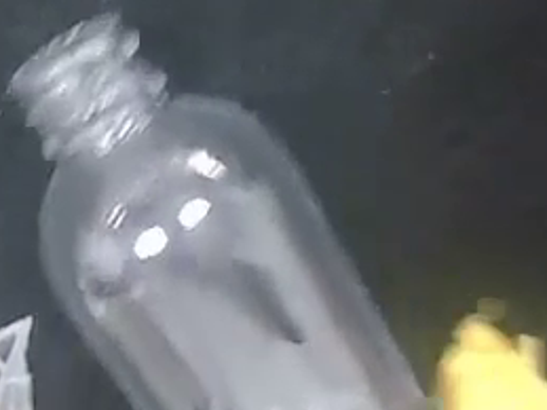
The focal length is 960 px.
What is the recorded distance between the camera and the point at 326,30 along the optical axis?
0.169 metres

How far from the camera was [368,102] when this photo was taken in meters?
0.175

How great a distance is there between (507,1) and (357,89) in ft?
0.098

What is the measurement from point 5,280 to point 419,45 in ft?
0.279

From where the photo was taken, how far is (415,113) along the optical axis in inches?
6.97

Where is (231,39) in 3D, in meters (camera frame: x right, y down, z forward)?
(-0.007, -0.029, 0.166)

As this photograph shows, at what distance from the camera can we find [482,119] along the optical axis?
18.0 cm

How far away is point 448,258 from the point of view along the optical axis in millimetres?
187

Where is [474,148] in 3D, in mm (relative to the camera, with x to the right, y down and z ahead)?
(36, -10, 182)

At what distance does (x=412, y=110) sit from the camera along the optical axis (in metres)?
0.177

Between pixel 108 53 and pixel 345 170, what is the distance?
0.048 m

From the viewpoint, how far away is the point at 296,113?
17.2 centimetres

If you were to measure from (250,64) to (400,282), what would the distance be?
5.1 cm

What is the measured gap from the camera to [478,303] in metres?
0.191

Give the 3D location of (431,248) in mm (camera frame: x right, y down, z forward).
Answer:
(29, 8, 185)

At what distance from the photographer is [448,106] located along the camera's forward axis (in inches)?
7.02

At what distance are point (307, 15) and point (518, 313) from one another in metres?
0.072
